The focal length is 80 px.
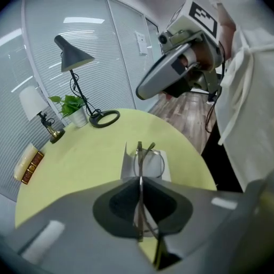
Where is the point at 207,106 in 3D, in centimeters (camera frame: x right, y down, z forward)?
(183.1, -80.2, 162.7)

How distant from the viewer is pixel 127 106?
51.64 inches

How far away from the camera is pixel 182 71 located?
0.08 m

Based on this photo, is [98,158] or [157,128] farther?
[157,128]

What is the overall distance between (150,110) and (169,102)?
0.65 meters

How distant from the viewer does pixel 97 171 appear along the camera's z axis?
0.20 metres

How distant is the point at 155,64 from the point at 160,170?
210 millimetres

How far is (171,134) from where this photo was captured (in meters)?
0.23

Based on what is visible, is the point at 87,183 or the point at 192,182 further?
the point at 87,183

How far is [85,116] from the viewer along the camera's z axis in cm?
42.7

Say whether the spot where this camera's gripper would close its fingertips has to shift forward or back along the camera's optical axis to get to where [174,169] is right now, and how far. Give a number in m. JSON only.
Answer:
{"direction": "forward", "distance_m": 0.051}

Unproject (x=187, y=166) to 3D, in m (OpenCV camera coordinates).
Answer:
(0.113, 0.066, 0.158)

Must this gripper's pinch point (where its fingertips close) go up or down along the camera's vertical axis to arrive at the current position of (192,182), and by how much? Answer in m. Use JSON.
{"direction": "down", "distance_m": 0.039}

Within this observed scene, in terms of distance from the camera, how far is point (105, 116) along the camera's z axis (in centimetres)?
43.5

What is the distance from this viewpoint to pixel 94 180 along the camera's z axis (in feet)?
0.59

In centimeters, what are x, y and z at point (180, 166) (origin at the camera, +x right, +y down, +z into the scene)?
(9.8, 6.6, 16.2)

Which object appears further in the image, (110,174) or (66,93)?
(66,93)

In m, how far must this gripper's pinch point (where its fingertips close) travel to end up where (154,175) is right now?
0.06

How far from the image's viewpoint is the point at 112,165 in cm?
20.3

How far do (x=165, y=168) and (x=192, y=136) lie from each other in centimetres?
123.8

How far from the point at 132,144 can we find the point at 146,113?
0.596 ft

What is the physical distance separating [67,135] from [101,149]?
35.5cm

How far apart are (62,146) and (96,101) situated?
0.69 m

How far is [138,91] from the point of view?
104 millimetres

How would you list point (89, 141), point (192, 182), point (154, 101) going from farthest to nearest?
point (154, 101)
point (89, 141)
point (192, 182)

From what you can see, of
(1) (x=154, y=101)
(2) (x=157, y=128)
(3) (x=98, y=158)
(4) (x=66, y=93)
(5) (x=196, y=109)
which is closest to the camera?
(3) (x=98, y=158)

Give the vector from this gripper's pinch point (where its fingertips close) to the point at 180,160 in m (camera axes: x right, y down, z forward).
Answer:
(0.094, 0.002, 0.062)
